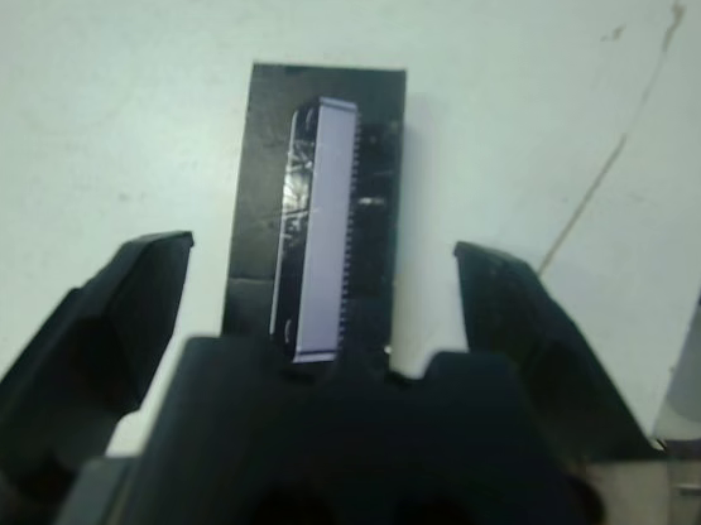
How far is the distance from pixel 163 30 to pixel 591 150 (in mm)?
182

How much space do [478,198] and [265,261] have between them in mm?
84

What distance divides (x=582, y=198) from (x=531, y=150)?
0.026 m

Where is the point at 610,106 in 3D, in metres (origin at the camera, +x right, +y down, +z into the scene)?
(0.100, -0.060, 0.153)

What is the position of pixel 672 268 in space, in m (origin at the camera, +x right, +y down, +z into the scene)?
(0.115, 0.002, 0.141)

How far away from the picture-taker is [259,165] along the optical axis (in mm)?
118

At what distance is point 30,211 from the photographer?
143 mm

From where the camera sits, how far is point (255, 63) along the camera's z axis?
126 millimetres

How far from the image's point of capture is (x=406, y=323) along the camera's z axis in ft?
0.448

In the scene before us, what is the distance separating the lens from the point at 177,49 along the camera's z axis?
158 mm

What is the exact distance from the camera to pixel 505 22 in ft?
0.526

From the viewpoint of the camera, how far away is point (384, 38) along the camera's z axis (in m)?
0.159

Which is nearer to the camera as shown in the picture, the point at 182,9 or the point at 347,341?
the point at 347,341

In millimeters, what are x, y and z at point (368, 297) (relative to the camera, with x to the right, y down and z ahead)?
(5, 11, 115)

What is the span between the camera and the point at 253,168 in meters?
0.118

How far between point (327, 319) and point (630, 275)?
0.111m

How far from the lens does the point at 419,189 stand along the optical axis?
147 millimetres

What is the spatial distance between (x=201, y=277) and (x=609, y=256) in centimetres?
15.1

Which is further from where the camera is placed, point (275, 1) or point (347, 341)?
point (275, 1)

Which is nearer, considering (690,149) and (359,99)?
(359,99)
